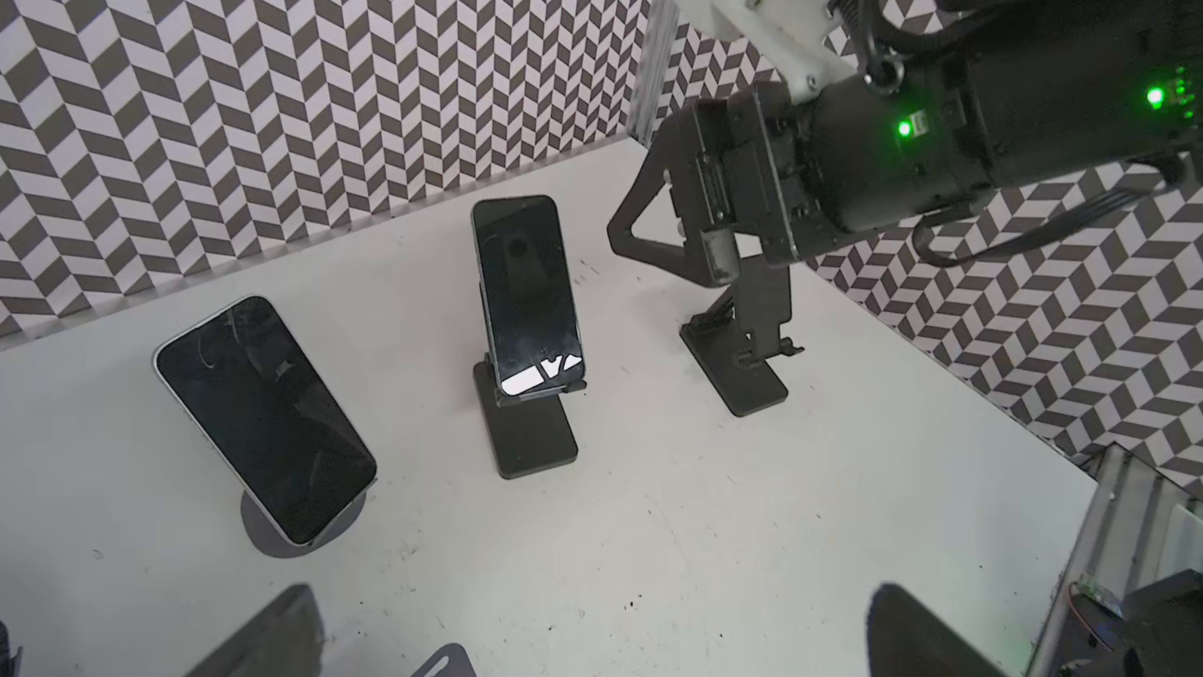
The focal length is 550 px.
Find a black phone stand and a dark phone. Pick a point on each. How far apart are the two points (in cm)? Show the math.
Black phone stand: at (531, 439), depth ≈ 47.6 cm
Dark phone: at (525, 278), depth ≈ 43.9 cm
Difference across the image ≈ 12.9 cm
Depth difference = 47.6 − 43.9 = 3.7 cm
Total distance = √(difference across the image² + depth difference²) = √(12.9² + 3.7²) = 13.4 cm
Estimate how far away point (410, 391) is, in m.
0.495
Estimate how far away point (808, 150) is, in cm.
20.9
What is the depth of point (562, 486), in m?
0.458
